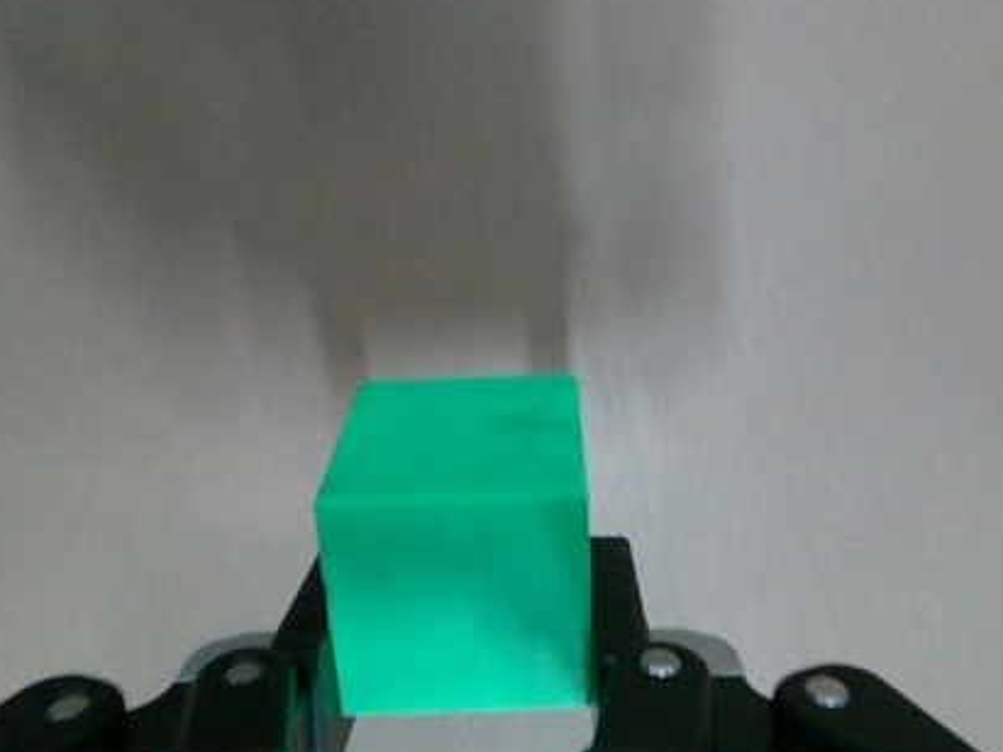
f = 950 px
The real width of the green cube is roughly three centimetres.
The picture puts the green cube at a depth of twelve centimetres.
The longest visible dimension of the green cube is five centimetres.
